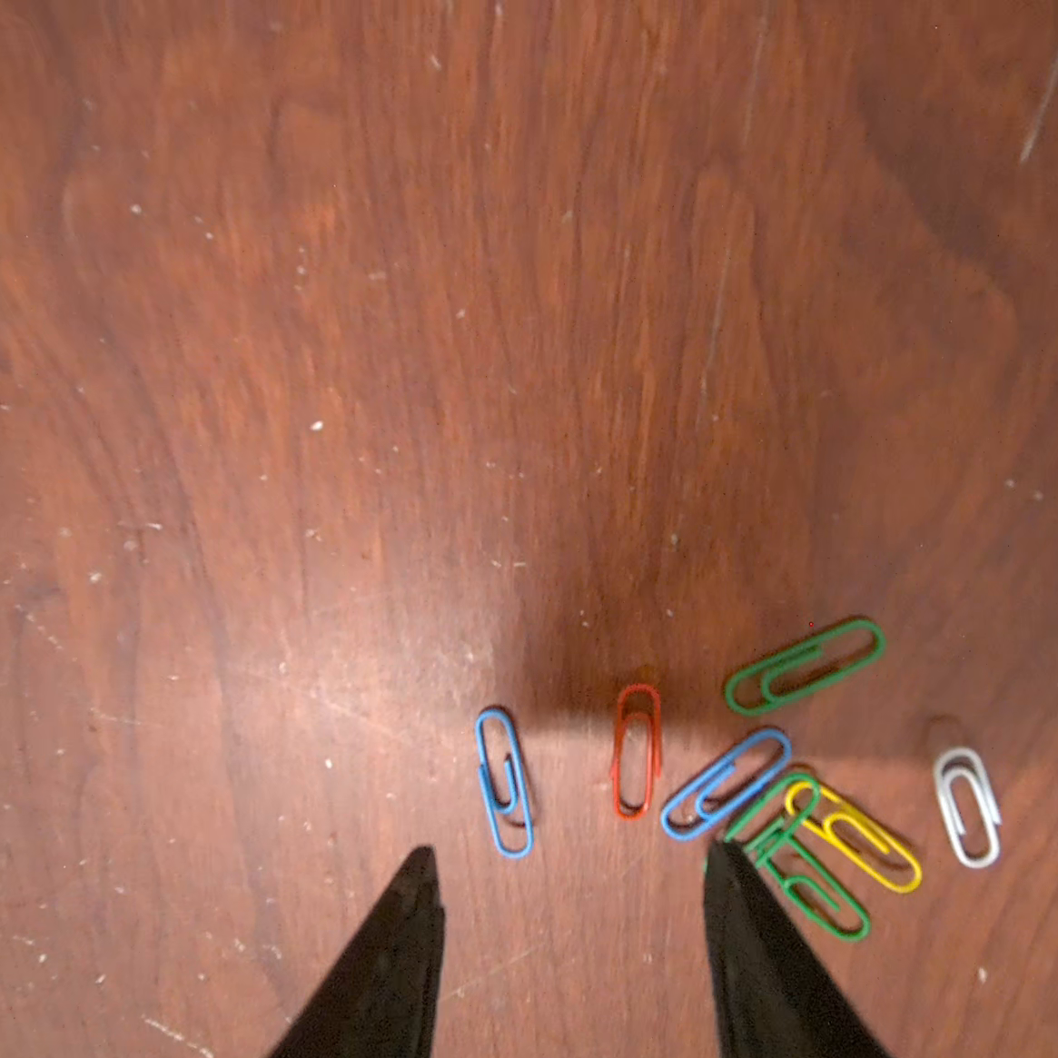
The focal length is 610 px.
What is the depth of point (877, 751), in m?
0.112
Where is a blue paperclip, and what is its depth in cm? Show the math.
Position in the image: (710, 811)
Edges: (665, 833), (788, 737)
Size in pixels = √((788 - 665)² + (833 - 737)²) = 156 px
True size ≈ 3.0 cm
Depth = focal length × true size / size in pixels = 610 × 3.0 / 156 = 11.7 cm
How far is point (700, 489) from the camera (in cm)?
10.2
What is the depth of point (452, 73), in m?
0.089
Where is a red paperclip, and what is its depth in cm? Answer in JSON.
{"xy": [631, 690], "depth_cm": 11.2}
